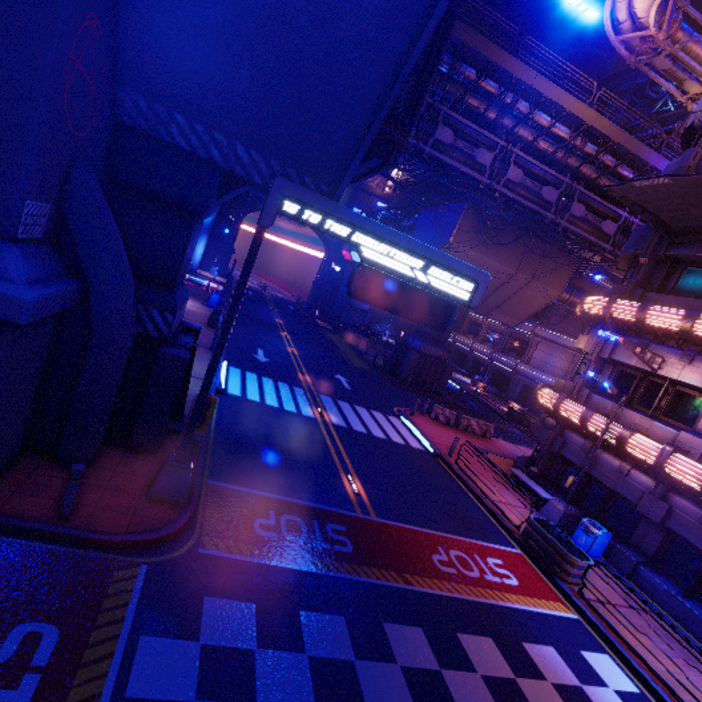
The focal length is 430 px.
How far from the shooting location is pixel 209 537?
8900mm

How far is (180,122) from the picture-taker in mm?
9007

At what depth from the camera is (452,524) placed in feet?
46.3

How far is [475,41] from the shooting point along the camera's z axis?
69.5 feet

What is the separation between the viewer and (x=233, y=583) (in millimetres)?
7999

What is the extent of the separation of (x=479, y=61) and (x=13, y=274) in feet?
78.5

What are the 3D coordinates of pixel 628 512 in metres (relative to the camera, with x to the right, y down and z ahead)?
(10.59, 6.20, 16.50)

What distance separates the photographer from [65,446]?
348 inches

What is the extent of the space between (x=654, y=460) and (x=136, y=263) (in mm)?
17201

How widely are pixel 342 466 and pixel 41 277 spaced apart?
10.8 metres

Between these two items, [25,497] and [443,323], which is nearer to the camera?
[25,497]

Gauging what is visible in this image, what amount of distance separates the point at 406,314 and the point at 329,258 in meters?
53.3

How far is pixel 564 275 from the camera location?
3194 centimetres

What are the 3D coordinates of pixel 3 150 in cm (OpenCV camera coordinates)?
(-516, -296, 620)

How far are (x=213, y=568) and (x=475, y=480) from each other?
1330 centimetres

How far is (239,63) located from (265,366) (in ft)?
55.9

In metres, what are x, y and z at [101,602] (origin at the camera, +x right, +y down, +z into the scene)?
(-3.95, 3.99, 6.54)

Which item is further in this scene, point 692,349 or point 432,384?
point 432,384

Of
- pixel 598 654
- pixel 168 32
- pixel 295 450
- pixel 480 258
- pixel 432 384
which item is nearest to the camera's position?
pixel 168 32

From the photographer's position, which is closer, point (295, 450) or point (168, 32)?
point (168, 32)

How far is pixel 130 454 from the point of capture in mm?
10302

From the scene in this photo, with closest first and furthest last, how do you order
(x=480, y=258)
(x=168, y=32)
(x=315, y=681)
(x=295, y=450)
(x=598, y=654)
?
(x=315, y=681) < (x=168, y=32) < (x=598, y=654) < (x=295, y=450) < (x=480, y=258)

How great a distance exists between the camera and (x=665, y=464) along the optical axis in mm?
14410
